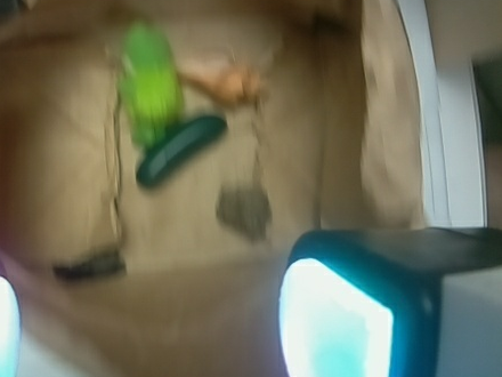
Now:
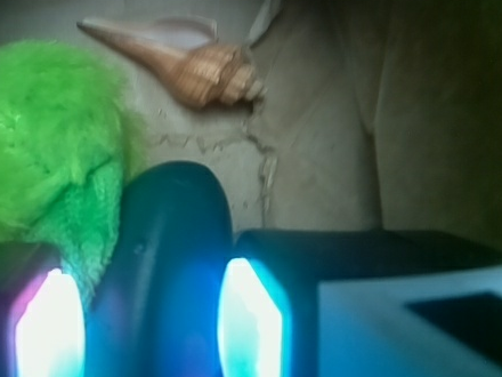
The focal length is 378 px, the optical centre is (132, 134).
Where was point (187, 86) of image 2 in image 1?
[219, 93]
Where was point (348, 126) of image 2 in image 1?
[317, 132]
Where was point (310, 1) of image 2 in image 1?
[308, 48]
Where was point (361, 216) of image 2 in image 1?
[313, 189]
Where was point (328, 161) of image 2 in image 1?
[299, 152]
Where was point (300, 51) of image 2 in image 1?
[295, 80]
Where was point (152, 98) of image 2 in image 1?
[196, 96]
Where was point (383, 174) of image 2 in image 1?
[327, 164]
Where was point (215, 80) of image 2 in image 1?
[236, 93]
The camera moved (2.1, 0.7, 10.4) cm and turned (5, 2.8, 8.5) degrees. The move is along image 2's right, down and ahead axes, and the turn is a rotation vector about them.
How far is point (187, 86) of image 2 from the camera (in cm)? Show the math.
Match in image 1: (219, 93)
Lens distortion: small
Corrected for the turn = (219, 93) rotated by (-5, -2.8, -8.5) degrees = (195, 115)
Parallax in y = 115 - 86 = 29 px
Pixels from centre = 115 - 134 = -19 px
Depth = (focal length × move down - pixels from centre × move ahead) / parallax = (378 × 0.7 - (-19) × 10.4) / 29 = (264.6 - (-197.6)) / 29 = 462.2 / 29 = 15.9 cm
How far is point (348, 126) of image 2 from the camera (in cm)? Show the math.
Match in image 1: (317, 132)
Lens distortion: too large to triangulate
Depth ≈ 16.7 cm
